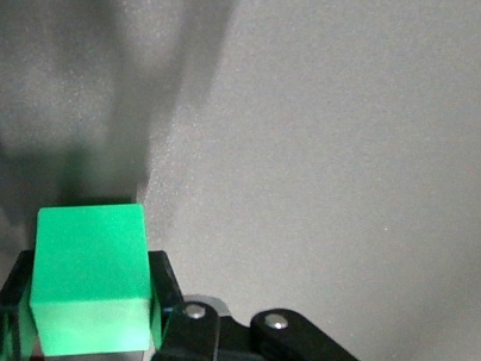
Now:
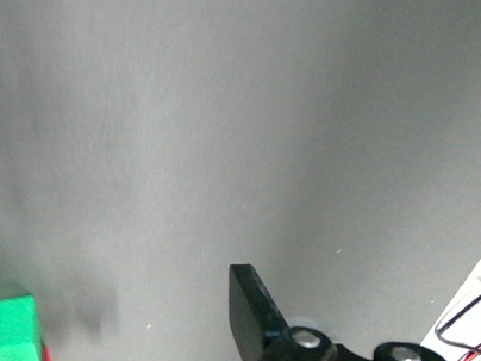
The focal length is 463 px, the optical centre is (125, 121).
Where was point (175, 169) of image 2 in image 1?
[452, 48]
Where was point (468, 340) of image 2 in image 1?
out of view
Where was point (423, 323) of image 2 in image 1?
out of view
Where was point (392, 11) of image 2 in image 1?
out of view
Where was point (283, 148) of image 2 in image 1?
out of view
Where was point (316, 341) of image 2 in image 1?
on the gripper
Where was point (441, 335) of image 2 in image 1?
out of view
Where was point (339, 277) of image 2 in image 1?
out of view
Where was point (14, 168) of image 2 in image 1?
out of view
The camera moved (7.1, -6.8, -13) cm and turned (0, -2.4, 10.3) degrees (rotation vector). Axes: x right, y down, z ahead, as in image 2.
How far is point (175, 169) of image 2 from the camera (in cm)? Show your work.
Same point in image 1: (452, 48)
Lens distortion: too large to triangulate
Depth by eye ≈ 26.6 cm
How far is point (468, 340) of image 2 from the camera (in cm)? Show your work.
Same point in image 1: out of view, so can't triangulate
Depth by eye ≈ 50.3 cm
